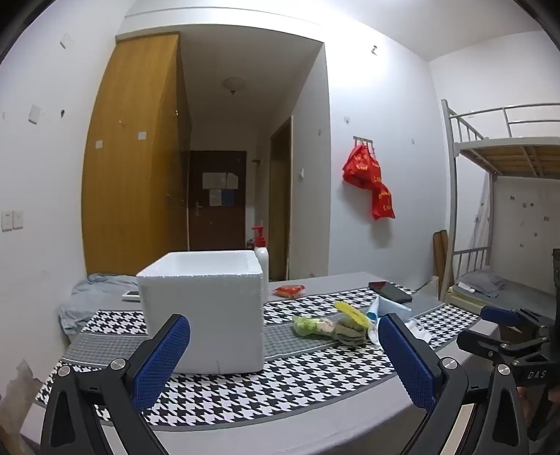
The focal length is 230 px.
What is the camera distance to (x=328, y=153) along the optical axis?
1654 millimetres

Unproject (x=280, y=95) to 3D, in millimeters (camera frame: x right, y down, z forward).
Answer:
(6, -1807, 2736)

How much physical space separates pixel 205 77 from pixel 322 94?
59.27 inches

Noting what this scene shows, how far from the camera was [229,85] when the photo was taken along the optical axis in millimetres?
2438

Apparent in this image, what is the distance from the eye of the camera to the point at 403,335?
8.1 cm

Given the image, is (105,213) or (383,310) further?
(105,213)

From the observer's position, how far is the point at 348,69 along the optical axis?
1612 mm

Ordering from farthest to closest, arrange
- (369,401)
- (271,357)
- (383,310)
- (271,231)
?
(271,231) → (383,310) → (271,357) → (369,401)

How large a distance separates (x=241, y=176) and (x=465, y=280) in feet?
12.298

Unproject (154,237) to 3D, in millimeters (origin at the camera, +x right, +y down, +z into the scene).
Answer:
(-922, 58, 1495)

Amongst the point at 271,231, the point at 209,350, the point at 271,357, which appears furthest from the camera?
the point at 271,231

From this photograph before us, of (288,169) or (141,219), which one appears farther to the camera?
(288,169)

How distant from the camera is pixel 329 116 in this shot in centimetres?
160.1

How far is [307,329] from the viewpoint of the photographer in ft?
1.317

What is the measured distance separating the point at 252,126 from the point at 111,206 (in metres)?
3.346

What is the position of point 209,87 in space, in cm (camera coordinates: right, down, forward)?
(-90.9, -184.4, 246.0)

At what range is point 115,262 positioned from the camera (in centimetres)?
130.2

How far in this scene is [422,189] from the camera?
196.4 centimetres

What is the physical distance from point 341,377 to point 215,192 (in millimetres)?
3975

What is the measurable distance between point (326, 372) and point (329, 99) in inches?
72.01

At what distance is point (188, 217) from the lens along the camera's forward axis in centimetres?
383.2

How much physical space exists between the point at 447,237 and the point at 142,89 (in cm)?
324.1

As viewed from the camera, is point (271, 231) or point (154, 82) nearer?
point (154, 82)
